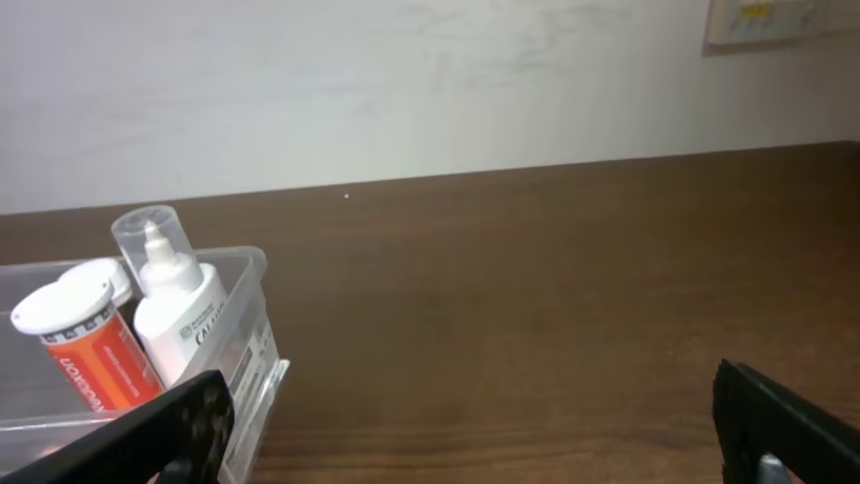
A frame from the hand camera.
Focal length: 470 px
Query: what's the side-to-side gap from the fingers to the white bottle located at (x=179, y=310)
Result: 14.7 cm to the left
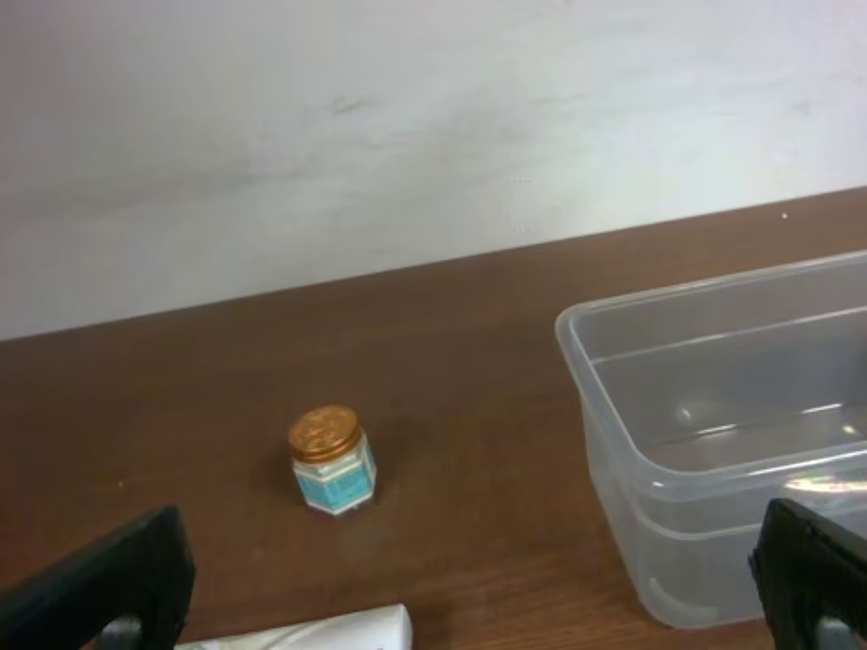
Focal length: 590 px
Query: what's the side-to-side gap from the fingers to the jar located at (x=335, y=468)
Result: 7.7 cm to the left
